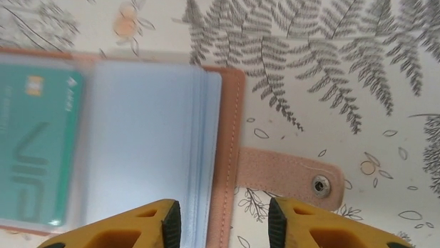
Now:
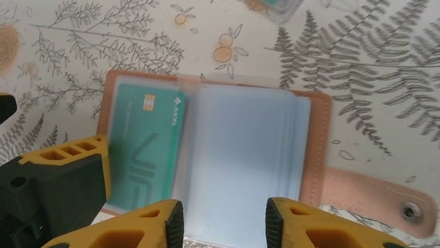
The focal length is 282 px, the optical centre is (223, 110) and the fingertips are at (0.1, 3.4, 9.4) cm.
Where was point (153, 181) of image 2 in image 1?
[45, 179]
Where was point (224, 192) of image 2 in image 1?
[130, 185]
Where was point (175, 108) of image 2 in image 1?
[69, 90]
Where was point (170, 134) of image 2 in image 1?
[63, 122]
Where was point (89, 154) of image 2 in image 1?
out of view
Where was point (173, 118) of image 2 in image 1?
[66, 103]
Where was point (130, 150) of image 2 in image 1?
[11, 145]
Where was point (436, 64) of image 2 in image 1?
[343, 37]
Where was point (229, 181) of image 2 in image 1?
[135, 172]
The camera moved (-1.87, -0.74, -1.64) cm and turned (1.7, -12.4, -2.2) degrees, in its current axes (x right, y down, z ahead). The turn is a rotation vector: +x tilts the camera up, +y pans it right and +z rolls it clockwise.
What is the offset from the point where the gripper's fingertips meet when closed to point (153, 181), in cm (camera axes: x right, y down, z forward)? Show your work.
Same point in image 1: (45, 179)
Lens distortion: small
Corrected for the turn = (45, 179) rotated by (-1.7, 12.4, 2.2) degrees = (118, 175)
Shift in x = 118 − 153 = -35 px
Pixels from centre = 118 − 223 = -105 px
Depth = (focal length × move right − pixels from centre × move ahead) / shift = (282 × (-1.87) − (-105) × (-1.64)) / (-35) = (-527.34 − 172.2) / (-35) = -699.54 / (-35) = 20.0 cm
Right of the camera = (x − centre x) × depth / focal length = (153 − 223) × 20.0 / 282 = -5.0 cm
Down from the camera = (y − centre y) × depth / focal length = (181 − 110) × 20.0 / 282 = 5.0 cm
From the fingertips = (right, down, depth) − fingertips = (-5.0, 5.0, 20.0) − (0.1, 3.4, 9.4) = (-5.1, 1.6, 10.6) cm
Between the fingers? no
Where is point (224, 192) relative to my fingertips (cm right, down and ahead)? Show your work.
Same point in image 1: (130, 185)
Lens distortion: small
Corrected for the turn = (130, 185) rotated by (-1.7, 12.4, 2.2) degrees = (191, 188)
Shift in x = 191 − 224 = -33 px
Pixels from centre = 191 − 223 = -32 px
Depth = (focal length × move right − pixels from centre × move ahead) / shift = (282 × (-1.87) − (-32) × (-1.64)) / (-33) = (-527.34 − 52.48) / (-33) = -579.82 / (-33) = 17.6 cm
Right of the camera = (x − centre x) × depth / focal length = (224 − 223) × 17.6 / 282 = 0.1 cm
Down from the camera = (y − centre y) × depth / focal length = (192 − 110) × 17.6 / 282 = 5.1 cm
From the fingertips = (right, down, depth) − fingertips = (0.1, 5.1, 17.6) − (0.1, 3.4, 9.4) = (0.0, 1.7, 8.2) cm
Between the fingers? no
